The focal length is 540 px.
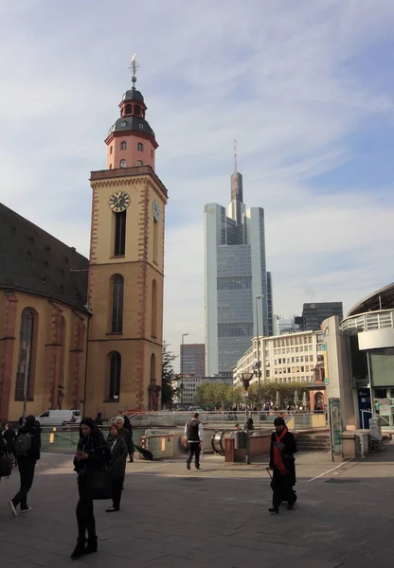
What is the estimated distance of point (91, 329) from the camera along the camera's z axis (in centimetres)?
4588

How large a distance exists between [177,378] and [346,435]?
42.3m

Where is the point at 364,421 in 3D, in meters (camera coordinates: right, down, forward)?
(8.89, 7.33, 28.58)

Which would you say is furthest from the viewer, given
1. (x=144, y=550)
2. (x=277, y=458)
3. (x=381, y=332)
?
(x=381, y=332)

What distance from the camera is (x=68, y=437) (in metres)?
23.9

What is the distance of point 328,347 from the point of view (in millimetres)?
29516

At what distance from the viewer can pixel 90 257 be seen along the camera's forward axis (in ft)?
155

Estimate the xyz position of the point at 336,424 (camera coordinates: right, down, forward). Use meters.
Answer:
(4.67, 4.71, 17.98)

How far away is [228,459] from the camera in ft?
58.6

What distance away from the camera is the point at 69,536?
775 centimetres

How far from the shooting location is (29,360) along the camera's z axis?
39.0 m

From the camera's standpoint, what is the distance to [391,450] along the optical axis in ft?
68.6

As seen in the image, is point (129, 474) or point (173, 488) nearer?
point (173, 488)

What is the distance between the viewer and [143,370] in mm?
43719

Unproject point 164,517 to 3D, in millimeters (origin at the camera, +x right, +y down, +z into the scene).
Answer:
(-550, 3933, 9055)

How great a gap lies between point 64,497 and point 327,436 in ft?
44.5

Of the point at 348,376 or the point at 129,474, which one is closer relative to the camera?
the point at 129,474

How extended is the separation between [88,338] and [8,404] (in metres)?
11.2

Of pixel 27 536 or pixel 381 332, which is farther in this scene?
pixel 381 332

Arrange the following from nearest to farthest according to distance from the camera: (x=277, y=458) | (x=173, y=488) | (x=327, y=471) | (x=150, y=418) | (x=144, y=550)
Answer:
(x=144, y=550) < (x=277, y=458) < (x=173, y=488) < (x=327, y=471) < (x=150, y=418)

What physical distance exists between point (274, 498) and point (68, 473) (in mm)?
8444

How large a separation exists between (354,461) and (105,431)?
14.6m

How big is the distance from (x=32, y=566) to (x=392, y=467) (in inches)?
489
